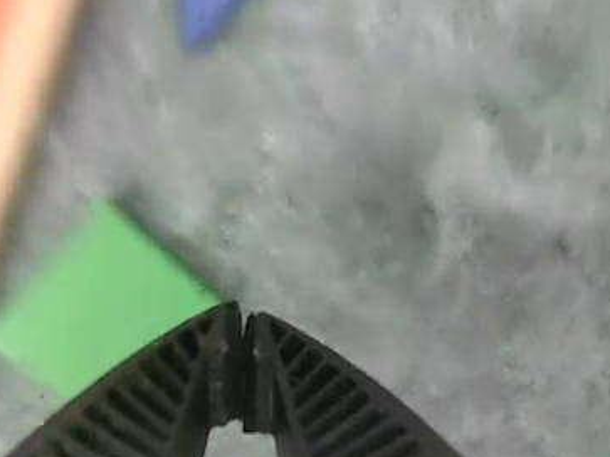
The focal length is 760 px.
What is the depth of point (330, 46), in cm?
15.5
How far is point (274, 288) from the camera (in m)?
0.16
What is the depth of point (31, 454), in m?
0.09
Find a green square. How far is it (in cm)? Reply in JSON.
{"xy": [111, 289], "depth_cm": 14.5}
